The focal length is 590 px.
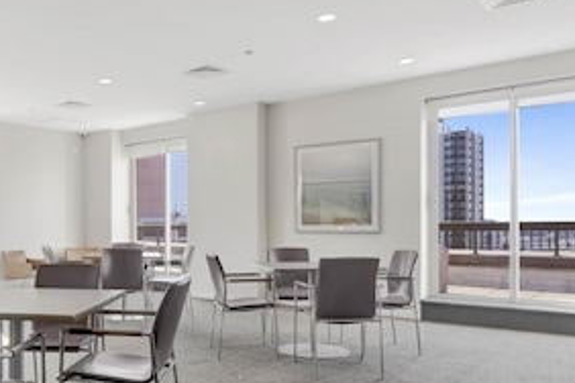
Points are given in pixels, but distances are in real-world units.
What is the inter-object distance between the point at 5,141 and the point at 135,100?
105 inches

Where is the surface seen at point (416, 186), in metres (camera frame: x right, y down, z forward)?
(1.41, -0.04, 7.38)

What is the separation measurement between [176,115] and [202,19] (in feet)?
14.0

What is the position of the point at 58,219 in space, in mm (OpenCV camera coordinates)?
(-3962, 463, 9649)

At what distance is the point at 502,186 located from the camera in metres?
7.18

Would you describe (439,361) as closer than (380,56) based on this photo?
Yes

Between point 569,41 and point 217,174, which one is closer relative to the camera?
point 569,41

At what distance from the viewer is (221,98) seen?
8.03m

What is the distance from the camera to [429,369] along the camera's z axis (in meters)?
4.70

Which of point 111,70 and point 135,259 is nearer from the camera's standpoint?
point 135,259

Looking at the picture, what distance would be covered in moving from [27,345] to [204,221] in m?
6.32

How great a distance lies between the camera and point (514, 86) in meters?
6.95

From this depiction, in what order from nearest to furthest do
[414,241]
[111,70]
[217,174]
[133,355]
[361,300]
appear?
[133,355]
[361,300]
[111,70]
[414,241]
[217,174]

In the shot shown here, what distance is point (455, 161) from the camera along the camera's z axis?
7.52 meters

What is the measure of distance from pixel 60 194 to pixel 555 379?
780cm

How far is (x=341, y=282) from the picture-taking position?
438 cm

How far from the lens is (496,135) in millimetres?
7299

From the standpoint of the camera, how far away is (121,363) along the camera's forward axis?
259 cm

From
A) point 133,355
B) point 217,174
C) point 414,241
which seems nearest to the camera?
point 133,355

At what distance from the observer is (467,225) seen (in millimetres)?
7310

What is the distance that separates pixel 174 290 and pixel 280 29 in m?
3.26

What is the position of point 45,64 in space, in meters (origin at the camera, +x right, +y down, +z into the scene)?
(-2.47, -1.31, 5.75)

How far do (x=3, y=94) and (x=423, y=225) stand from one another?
531cm
